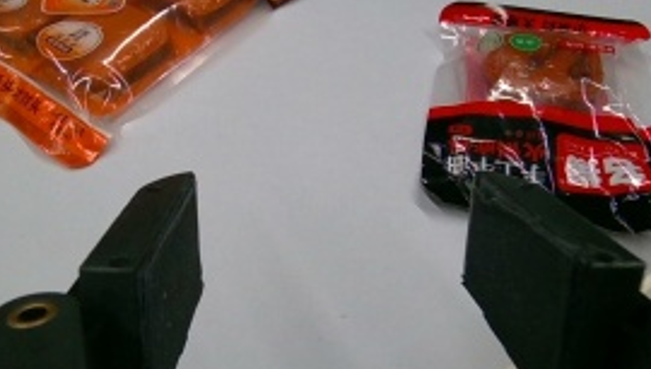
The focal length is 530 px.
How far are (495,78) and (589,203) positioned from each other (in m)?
0.083

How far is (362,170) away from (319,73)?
7.9 cm

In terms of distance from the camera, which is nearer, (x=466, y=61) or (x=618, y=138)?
(x=618, y=138)

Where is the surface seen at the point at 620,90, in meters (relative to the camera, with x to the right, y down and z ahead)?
(0.150, -0.048, 0.275)

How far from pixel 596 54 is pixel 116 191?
10.26 inches

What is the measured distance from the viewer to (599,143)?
0.259 meters

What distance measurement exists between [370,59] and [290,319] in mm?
175

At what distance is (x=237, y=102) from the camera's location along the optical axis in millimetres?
291

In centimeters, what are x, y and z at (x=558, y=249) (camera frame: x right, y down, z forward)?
(3.2, 0.9, 7.5)

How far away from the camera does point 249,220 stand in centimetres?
24.0

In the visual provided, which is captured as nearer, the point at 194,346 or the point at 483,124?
the point at 194,346

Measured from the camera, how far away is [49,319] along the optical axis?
63mm

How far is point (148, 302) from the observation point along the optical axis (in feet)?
0.226

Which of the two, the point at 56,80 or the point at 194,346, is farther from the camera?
the point at 56,80

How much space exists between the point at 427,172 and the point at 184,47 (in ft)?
0.550

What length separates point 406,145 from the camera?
273 mm

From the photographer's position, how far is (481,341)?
20.7cm

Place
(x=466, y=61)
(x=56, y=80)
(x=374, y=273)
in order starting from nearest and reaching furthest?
(x=374, y=273) → (x=56, y=80) → (x=466, y=61)

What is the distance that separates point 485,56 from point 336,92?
85 mm

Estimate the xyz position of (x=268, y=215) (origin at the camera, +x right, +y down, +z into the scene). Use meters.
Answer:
(-0.027, 0.014, 0.242)

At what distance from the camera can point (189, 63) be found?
31.2 centimetres

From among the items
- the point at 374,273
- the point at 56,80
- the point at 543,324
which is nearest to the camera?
the point at 543,324

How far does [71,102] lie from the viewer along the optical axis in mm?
273
